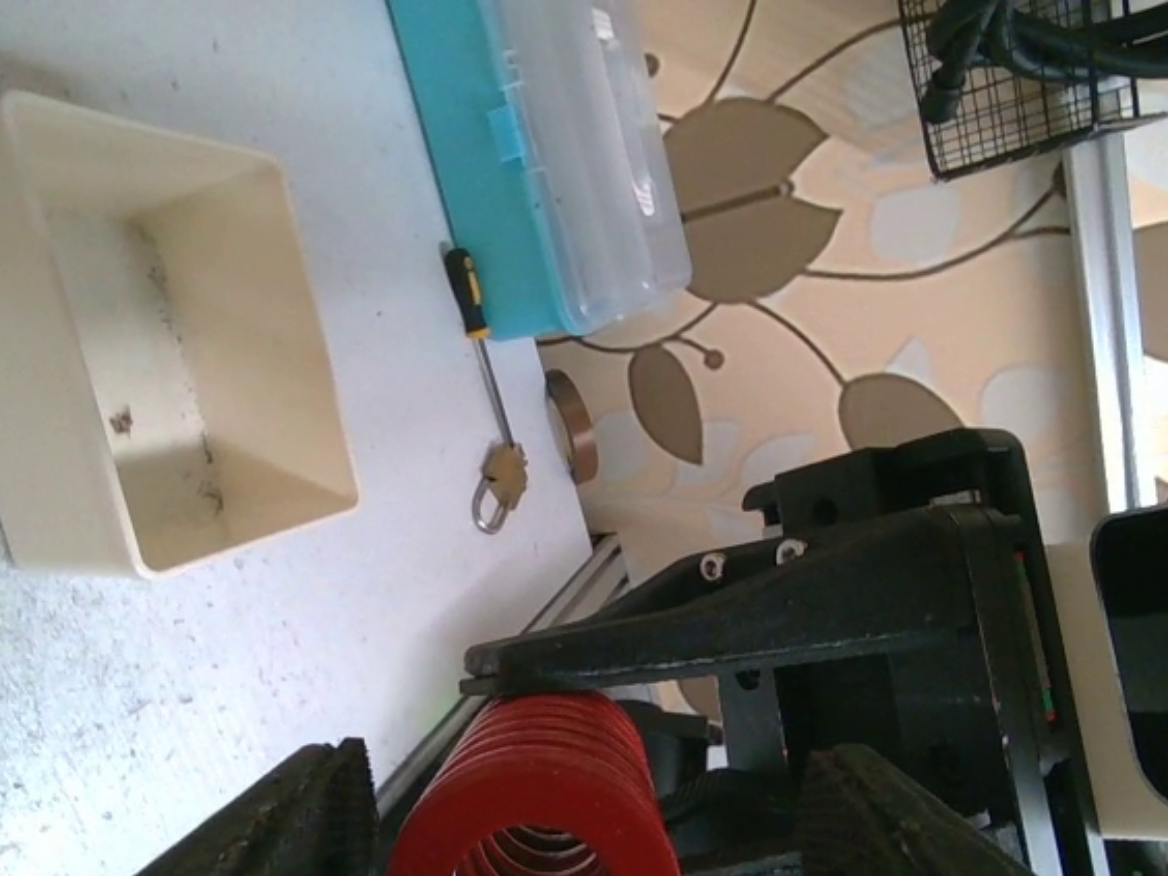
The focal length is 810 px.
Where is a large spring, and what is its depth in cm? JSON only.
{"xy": [533, 850], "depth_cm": 9.9}
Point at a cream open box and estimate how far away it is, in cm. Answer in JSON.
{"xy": [133, 394], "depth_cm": 32.2}
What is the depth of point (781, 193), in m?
0.608
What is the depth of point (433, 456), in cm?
50.9
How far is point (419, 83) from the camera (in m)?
0.521
